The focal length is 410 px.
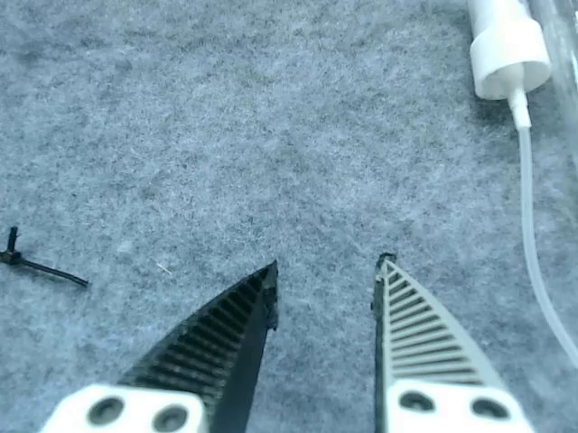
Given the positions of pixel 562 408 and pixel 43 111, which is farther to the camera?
pixel 43 111

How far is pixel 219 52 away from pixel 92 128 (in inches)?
2.21

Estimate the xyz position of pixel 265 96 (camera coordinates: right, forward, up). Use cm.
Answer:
(-0.9, 15.1, 4.4)

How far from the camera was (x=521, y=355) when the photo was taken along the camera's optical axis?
0.123m

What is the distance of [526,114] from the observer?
133 mm

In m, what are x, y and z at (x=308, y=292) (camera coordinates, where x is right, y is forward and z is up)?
(0.006, 0.132, -0.025)

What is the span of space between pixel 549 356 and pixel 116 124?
0.541 feet

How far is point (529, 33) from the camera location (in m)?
0.130

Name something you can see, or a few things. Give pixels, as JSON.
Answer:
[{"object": "black cable tie", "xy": [36, 265]}]

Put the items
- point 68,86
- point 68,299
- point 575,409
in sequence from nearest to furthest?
point 575,409 → point 68,299 → point 68,86

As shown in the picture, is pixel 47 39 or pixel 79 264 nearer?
pixel 79 264

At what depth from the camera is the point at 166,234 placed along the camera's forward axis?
0.141 metres

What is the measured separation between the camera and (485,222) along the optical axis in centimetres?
13.3

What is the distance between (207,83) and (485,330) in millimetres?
128

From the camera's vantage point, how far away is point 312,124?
0.146 metres

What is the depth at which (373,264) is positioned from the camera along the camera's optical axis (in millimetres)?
133

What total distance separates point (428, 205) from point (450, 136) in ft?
0.085

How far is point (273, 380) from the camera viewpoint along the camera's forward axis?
12.7 centimetres
